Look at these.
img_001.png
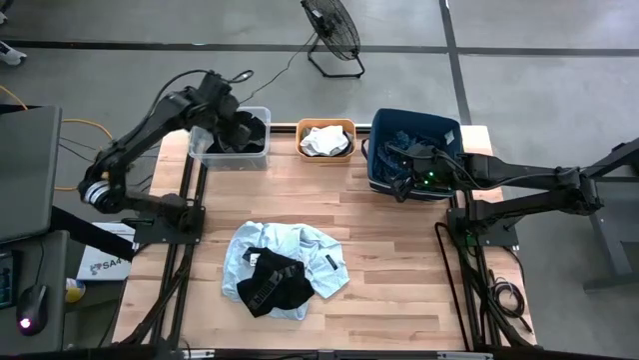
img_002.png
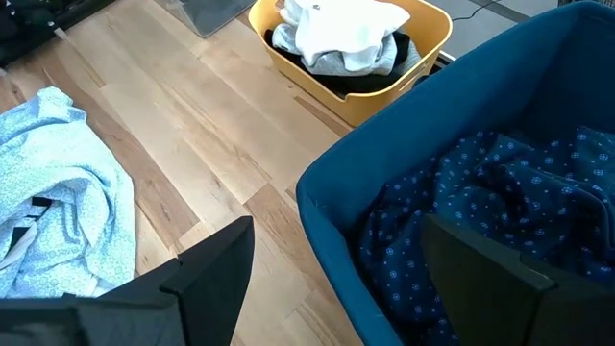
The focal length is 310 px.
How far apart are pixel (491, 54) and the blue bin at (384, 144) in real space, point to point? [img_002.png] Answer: 110 mm or so.
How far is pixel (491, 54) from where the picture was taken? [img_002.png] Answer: Roughly 240 mm from the viewpoint.
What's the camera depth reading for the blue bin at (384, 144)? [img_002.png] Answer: Its depth is about 237 mm.
